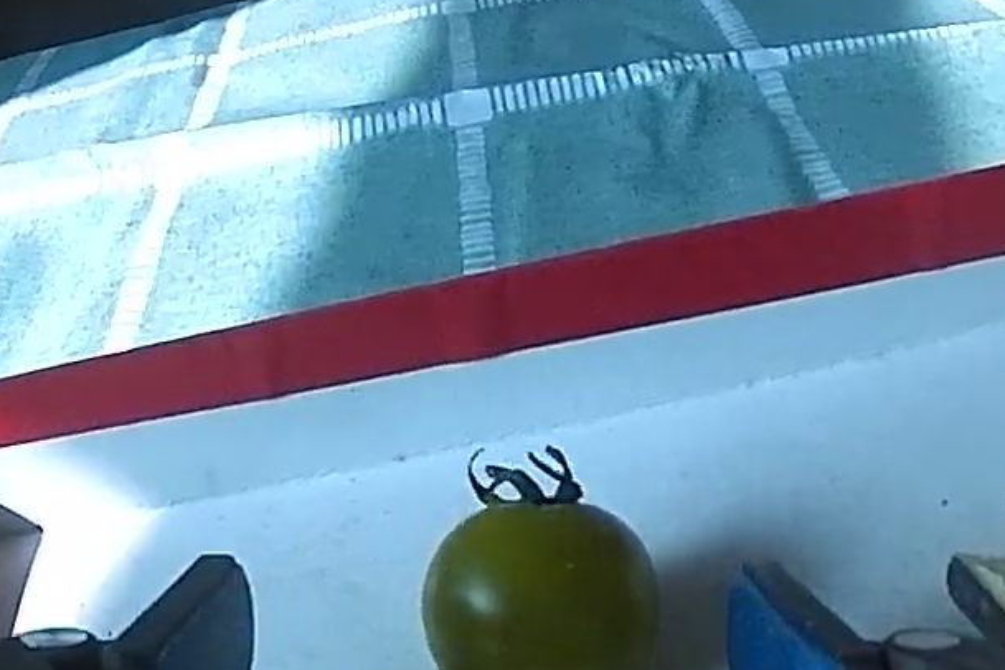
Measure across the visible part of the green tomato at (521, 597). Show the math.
Physical size ≈ 3.1 cm
Endpoints: (423, 610), (655, 581)
Size in the image = √((655 - 423)² + (610 - 581)²) = 234 px
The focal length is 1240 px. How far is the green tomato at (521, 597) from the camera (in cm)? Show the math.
Depth = focal length · physical size / size in the image = 1240 · 3.1 / 234 = 16.4 cm
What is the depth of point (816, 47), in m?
0.369
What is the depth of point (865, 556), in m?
0.198
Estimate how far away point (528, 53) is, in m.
0.406
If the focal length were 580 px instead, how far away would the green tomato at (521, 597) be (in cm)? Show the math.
Depth = focal length · physical size / size in the image = 580 · 3.1 / 234 = 7.7 cm
